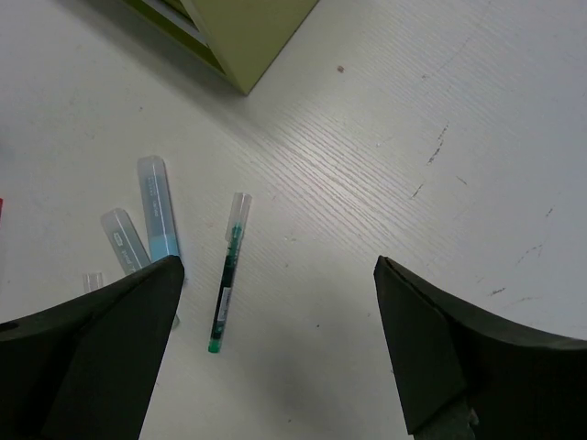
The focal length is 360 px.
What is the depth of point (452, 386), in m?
0.08
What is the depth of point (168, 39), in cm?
33.4
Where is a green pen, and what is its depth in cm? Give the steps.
Position in the image: (241, 202)
Edge pixels: (210, 352), (243, 193)
Span in pixels = √((243 − 210)² + (352 − 193)²) = 162 px
Actual span ≈ 14.2 cm
Distance = focal length × actual span / span in pixels = 360 × 14.2 / 162 = 31.6 cm
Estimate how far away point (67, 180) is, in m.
0.34
